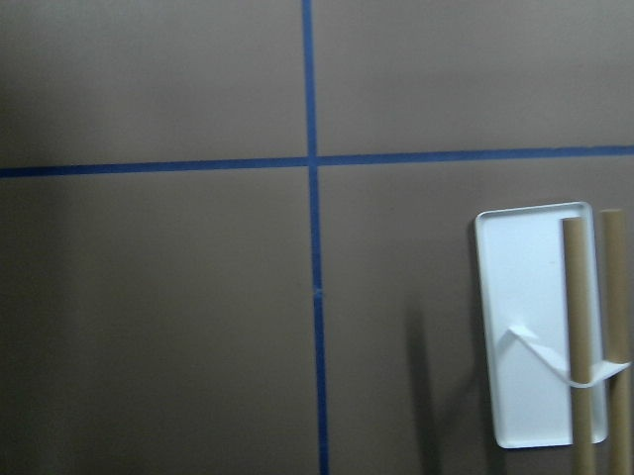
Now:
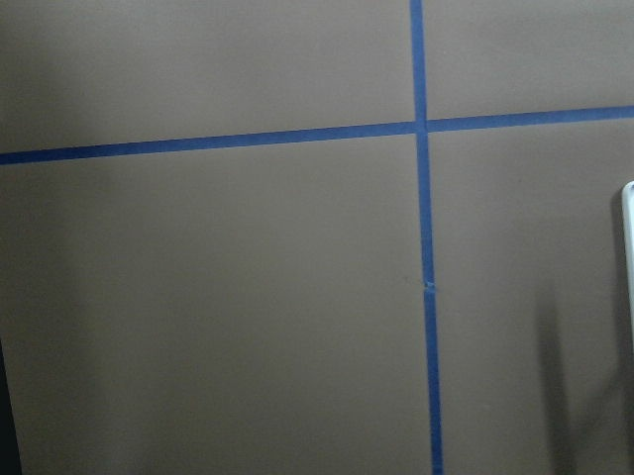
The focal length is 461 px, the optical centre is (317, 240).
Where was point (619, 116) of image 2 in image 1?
[473, 158]
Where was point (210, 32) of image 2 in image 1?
[147, 79]
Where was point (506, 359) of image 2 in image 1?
[380, 357]
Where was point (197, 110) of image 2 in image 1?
[134, 141]
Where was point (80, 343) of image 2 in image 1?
[33, 328]
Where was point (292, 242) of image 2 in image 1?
[207, 252]
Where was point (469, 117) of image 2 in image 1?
[351, 155]
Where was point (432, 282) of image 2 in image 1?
[320, 288]
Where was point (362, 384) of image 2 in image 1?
[261, 373]
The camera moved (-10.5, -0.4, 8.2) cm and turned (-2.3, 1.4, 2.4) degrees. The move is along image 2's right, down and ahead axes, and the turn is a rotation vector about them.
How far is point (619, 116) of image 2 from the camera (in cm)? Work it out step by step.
Same point in image 1: (473, 158)
Lens distortion: small
With the camera's turn undone = (473, 158) rotated by (2.3, -1.4, -2.4) degrees = (458, 133)
Disparity in x = 458 - 619 = -161 px
Pixels from centre = 458 - 317 = 141 px
Depth = (focal length × move right - pixels from centre × move ahead) / disparity = (461 × (-10.5) - 141 × 8.2) / (-161) = (-4840.5 - 1156.2) / (-161) = -5996.7 / (-161) = 37.2 cm
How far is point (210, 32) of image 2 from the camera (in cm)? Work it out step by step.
Same point in image 1: (147, 79)
Lens distortion: small
With the camera's turn undone = (147, 79) rotated by (2.3, -1.4, -2.4) degrees = (124, 64)
Disparity in x = 124 - 210 = -86 px
Pixels from centre = 124 - 317 = -193 px
Depth = (focal length × move right - pixels from centre × move ahead) / disparity = (461 × (-10.5) - (-193) × 8.2) / (-86) = (-4840.5 - (-1582.6)) / (-86) = -3257.9 / (-86) = 37.9 cm
